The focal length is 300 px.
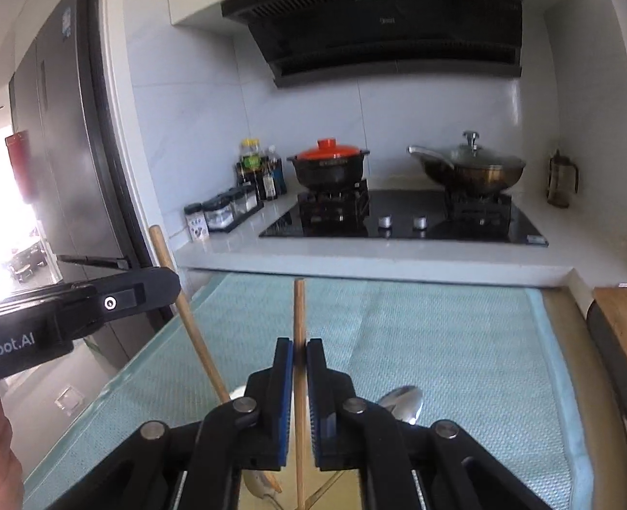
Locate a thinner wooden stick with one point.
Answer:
[299, 310]

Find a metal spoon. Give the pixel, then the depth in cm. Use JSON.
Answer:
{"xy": [404, 402], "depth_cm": 21.7}

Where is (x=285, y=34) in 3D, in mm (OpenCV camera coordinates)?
(-80, -734, 785)

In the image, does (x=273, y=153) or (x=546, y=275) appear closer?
(x=546, y=275)

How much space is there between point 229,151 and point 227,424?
3.695 ft

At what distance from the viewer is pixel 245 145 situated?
1.11m

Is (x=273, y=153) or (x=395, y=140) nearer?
(x=395, y=140)

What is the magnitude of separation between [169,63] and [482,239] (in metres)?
1.02

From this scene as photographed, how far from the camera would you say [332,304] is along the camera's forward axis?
585 millimetres

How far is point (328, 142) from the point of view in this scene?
849mm

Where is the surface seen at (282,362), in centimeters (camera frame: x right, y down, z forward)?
(-1.1, 3.8, 10.0)

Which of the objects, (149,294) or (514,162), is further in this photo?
(514,162)

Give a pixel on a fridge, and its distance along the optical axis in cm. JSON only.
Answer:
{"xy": [61, 150], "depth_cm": 74.7}

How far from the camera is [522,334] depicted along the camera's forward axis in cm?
41.5

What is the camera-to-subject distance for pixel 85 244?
3.028ft

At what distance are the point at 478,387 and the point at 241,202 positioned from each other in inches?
34.33

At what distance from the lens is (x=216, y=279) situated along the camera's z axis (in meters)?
0.74

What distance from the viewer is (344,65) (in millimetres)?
875

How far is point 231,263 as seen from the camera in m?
0.75
